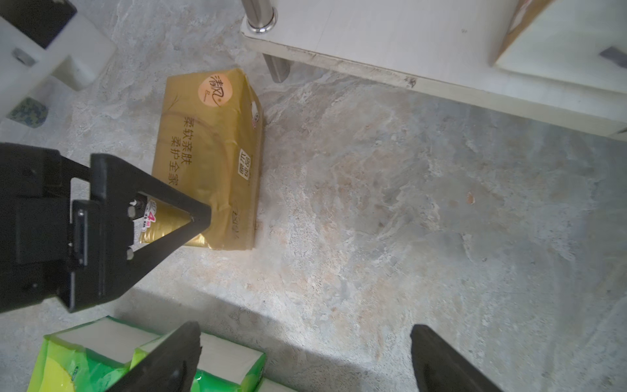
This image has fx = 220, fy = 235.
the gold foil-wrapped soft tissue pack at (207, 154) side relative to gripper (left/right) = left
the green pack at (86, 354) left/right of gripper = left
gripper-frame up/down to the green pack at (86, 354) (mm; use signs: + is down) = 110
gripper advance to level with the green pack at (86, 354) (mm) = 56
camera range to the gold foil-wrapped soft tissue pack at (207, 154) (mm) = 190
